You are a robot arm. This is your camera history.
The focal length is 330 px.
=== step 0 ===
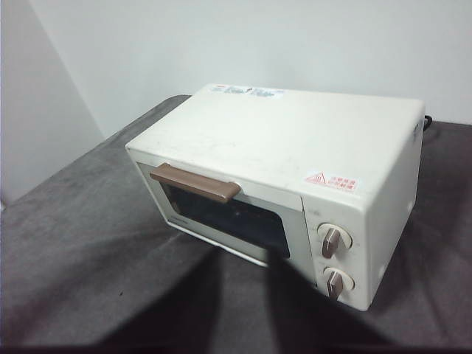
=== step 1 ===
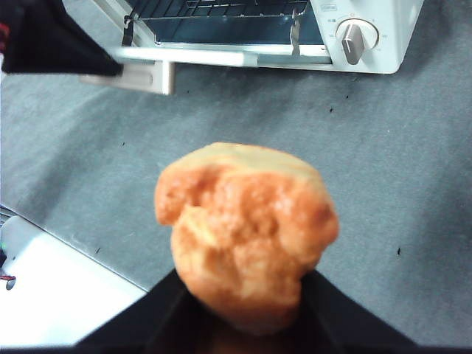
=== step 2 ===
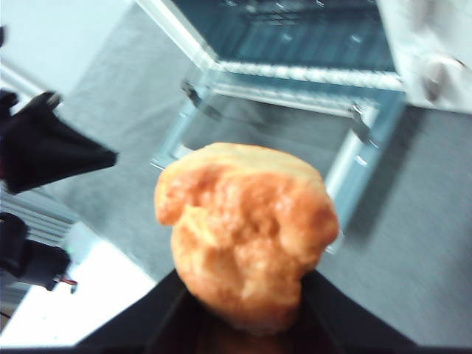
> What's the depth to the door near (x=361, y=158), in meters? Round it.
0.32
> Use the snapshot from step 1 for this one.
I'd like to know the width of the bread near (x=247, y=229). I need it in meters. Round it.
0.05
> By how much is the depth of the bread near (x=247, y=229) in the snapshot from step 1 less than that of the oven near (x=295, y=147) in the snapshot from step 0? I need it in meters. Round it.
0.32
